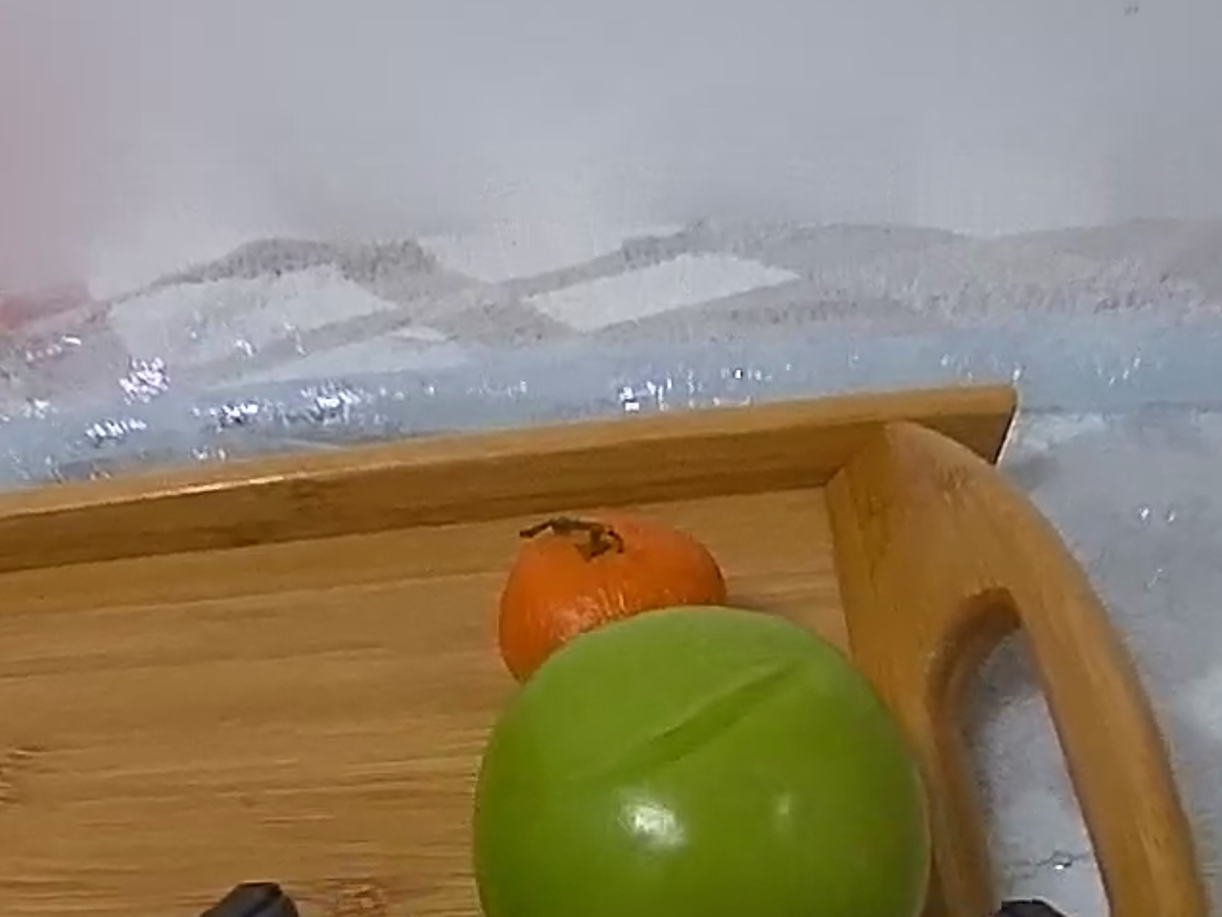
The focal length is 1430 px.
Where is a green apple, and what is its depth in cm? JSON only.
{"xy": [699, 831], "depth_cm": 15.4}
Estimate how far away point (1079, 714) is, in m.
0.191
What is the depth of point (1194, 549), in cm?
28.8
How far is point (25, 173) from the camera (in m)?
0.591
